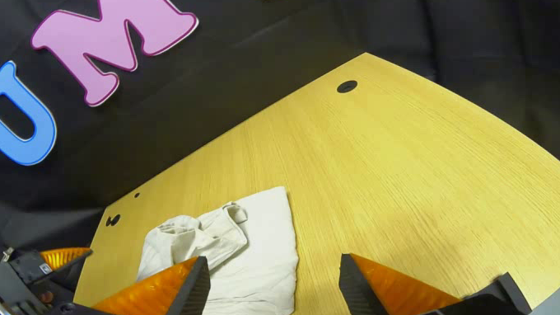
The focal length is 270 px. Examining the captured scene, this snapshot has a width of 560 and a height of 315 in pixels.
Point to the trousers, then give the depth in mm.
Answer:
[245,260], 374 mm

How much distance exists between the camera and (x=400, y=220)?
1.058 feet

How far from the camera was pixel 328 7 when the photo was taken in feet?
1.99

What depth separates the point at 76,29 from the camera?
42.5 cm

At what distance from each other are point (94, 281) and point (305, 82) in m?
0.94

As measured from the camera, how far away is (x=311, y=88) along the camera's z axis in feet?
2.39

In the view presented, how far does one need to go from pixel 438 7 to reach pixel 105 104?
0.96 meters

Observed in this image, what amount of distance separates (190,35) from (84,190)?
70.1cm

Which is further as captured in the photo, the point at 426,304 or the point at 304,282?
the point at 304,282

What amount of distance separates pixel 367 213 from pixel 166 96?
589mm

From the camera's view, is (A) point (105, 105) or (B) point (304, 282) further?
(A) point (105, 105)

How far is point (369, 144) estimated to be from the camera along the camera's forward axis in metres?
0.47

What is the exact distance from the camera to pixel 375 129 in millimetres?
488

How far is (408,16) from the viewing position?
597 mm

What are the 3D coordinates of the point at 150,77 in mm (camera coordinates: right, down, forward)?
(-335, -236, 596)

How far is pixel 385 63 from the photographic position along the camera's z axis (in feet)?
2.09

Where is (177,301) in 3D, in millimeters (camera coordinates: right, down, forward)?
(-44, 74, 95)

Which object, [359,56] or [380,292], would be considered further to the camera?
[359,56]
